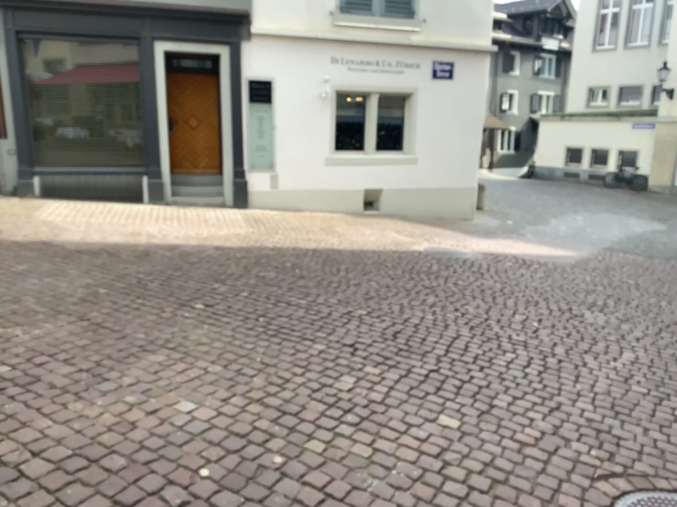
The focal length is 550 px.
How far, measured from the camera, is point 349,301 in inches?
195

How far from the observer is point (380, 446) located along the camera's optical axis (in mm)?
2586

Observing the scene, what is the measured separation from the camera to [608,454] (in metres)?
2.74

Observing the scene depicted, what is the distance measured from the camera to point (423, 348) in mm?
3975

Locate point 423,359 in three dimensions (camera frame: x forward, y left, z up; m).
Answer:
(3.77, -0.61, -0.72)

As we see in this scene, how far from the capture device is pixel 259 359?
11.3 ft

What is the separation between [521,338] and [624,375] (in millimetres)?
823

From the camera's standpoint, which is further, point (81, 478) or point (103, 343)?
point (103, 343)

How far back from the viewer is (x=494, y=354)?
4.04 meters

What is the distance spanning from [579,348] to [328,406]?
2409 mm

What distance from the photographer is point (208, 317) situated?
416cm

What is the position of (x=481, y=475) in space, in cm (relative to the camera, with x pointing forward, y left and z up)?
(245, -66, -98)

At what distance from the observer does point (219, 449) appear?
2.41 meters

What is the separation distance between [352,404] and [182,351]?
1.15 m

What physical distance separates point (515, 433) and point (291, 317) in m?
2.00

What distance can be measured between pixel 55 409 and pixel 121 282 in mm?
2493

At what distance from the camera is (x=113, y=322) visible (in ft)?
12.7

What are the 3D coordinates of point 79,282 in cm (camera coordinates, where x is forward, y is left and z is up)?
(484, 222, -25)

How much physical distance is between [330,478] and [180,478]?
1.98 ft
